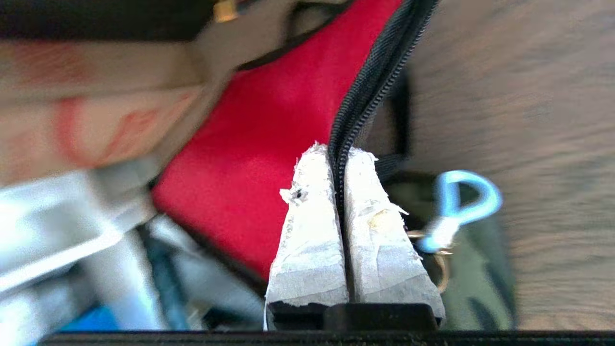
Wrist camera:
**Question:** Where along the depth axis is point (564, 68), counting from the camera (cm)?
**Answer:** Depth: 19.3 cm.

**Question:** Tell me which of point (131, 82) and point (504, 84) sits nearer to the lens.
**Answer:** Point (504, 84), it seems.

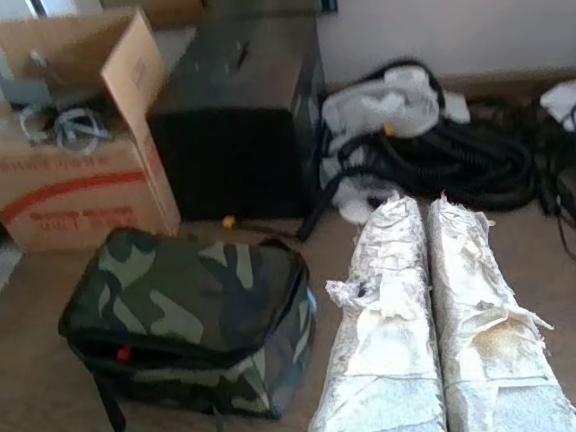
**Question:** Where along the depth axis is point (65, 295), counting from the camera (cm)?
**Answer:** Depth: 111.1 cm.

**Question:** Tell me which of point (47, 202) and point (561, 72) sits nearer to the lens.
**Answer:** Point (47, 202), it seems.

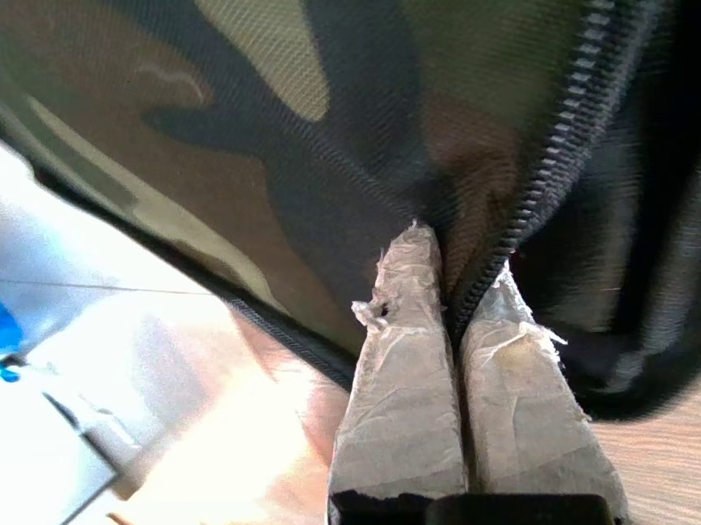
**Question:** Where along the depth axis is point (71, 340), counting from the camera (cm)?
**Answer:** Depth: 127.2 cm.

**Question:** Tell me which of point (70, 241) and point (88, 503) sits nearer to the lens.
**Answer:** Point (70, 241), it seems.

